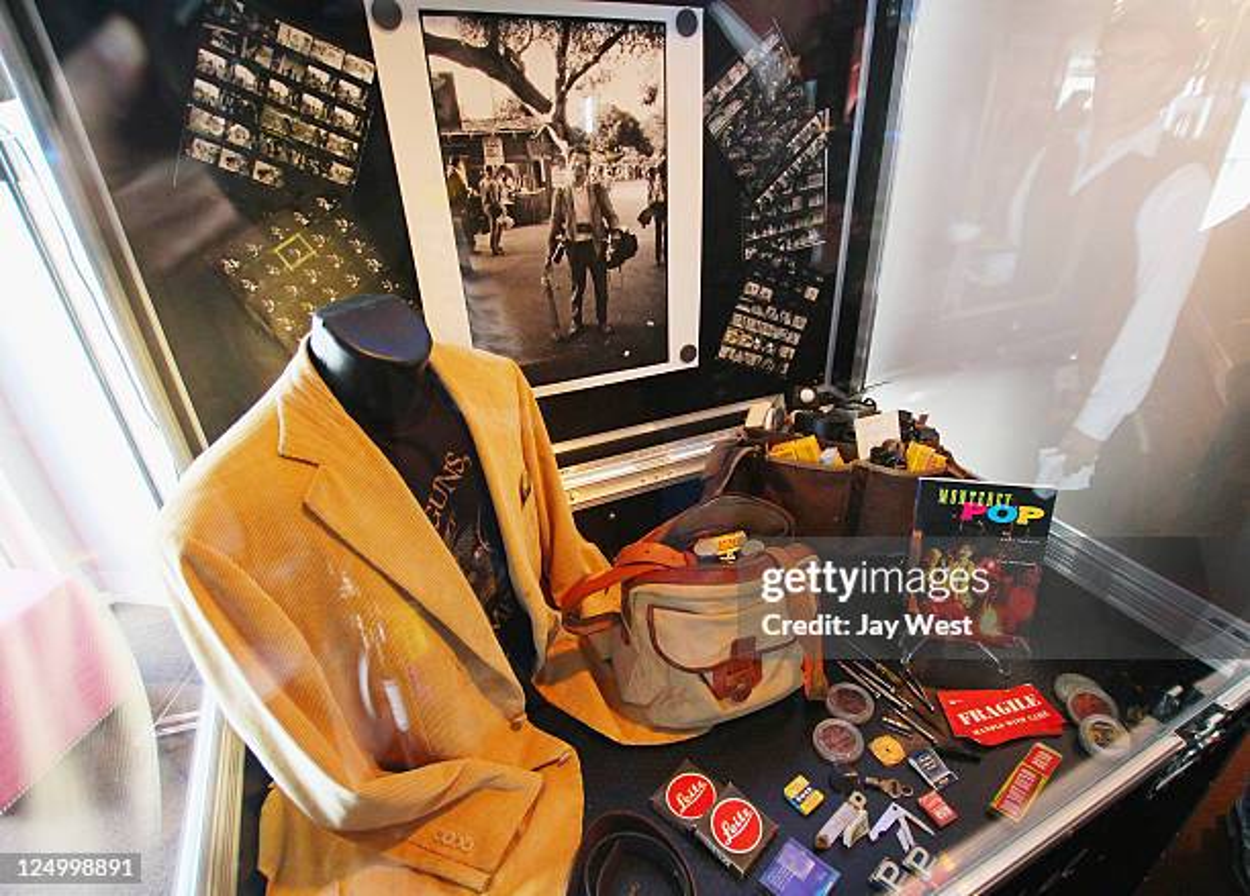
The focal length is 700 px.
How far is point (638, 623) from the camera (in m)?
0.825
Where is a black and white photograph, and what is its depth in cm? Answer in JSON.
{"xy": [554, 188], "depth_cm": 94.4}
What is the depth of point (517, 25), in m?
0.845
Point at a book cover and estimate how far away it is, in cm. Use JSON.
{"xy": [979, 556], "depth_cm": 89.4}
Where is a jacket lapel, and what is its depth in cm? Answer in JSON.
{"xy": [380, 515], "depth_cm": 66.3}
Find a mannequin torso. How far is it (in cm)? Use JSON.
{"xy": [419, 443], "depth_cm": 73.7}
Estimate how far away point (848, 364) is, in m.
1.294
